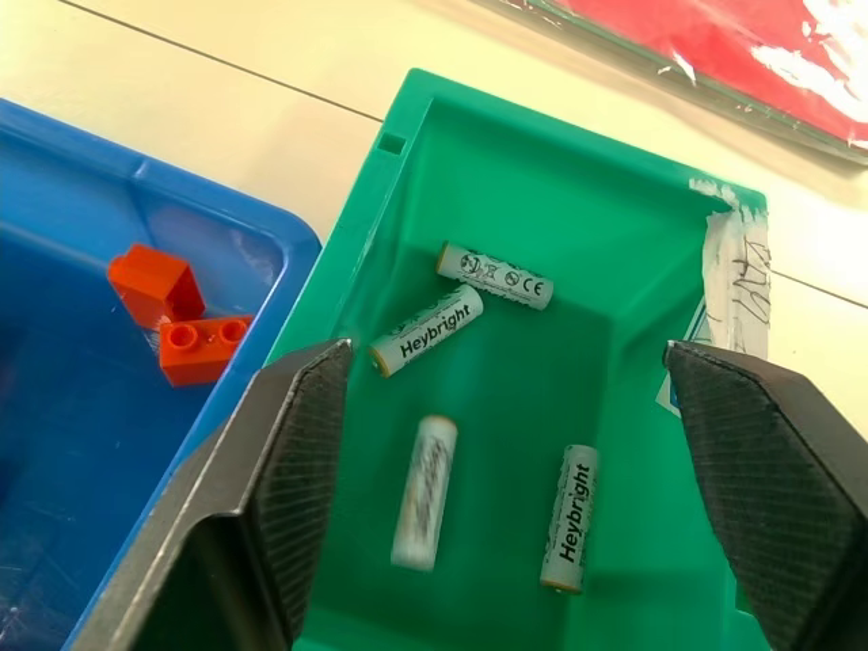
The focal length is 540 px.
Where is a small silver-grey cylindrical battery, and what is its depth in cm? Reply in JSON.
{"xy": [459, 263], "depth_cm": 22.5}
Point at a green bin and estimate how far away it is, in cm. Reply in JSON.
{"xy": [465, 168], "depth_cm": 19.3}
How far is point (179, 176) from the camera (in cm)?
15.7
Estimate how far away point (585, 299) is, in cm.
23.9
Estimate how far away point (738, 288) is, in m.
0.159
